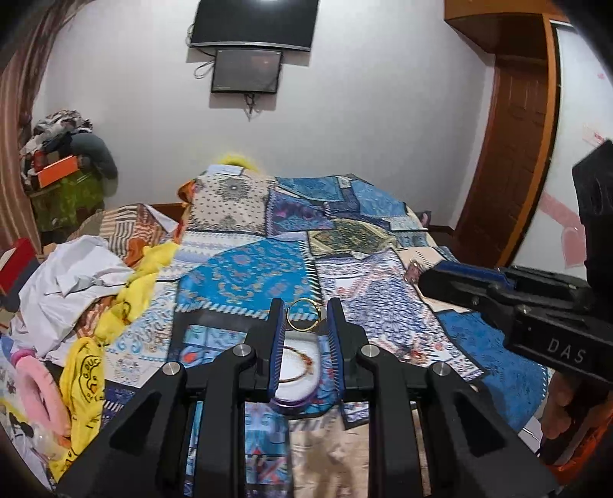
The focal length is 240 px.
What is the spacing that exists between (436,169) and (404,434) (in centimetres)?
218.6

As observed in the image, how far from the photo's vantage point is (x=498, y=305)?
0.08 m

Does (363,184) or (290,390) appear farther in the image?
(363,184)

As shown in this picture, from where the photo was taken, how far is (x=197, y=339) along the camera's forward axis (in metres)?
0.26

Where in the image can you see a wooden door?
(513, 134)

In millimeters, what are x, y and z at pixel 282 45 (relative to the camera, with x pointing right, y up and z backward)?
(-145, 1178, -995)

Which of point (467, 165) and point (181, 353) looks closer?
point (181, 353)

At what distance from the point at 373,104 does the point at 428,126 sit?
1.757 ft

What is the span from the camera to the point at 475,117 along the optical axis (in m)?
1.54

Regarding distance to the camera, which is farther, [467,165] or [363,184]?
[467,165]

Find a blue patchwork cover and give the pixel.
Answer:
(383, 238)

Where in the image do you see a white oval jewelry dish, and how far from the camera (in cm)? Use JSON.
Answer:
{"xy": [297, 377], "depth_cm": 22.2}

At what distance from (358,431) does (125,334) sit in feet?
1.07

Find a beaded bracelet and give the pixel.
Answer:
(303, 358)

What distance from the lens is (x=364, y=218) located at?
76.4 cm

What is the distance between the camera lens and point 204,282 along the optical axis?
13.04 inches

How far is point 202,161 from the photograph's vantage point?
134.8cm

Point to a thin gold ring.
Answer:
(303, 315)

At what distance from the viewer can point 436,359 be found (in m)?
0.23

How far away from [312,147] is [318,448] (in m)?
1.57

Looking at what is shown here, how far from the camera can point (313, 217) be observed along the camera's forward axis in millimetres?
758

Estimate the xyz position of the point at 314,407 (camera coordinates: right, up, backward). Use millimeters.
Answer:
(8, -173, -212)
